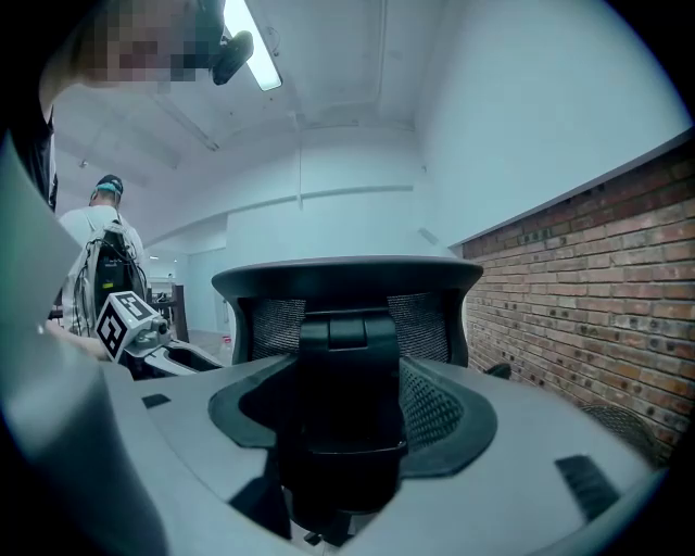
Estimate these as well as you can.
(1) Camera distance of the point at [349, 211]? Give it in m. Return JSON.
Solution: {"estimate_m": 1.667}
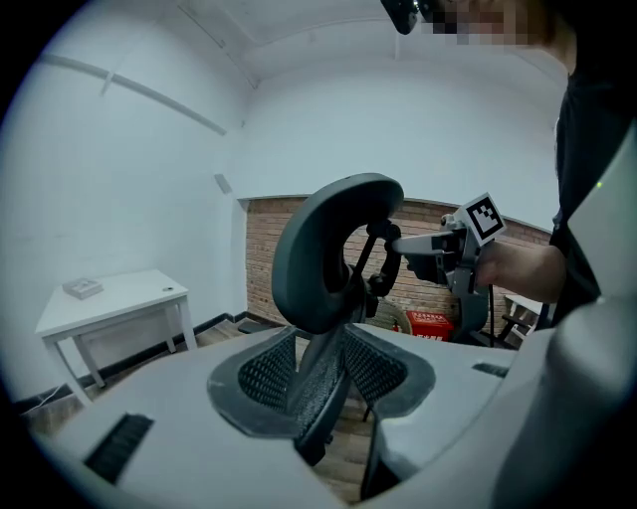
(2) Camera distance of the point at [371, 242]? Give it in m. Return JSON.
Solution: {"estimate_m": 0.227}
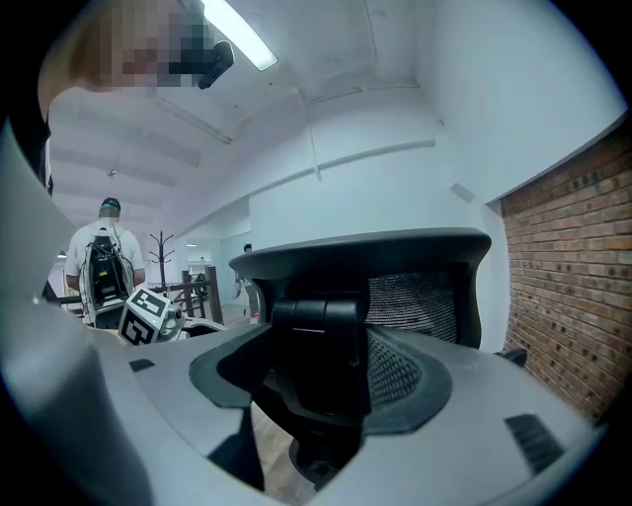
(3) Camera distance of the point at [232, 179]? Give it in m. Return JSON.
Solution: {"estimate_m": 1.975}
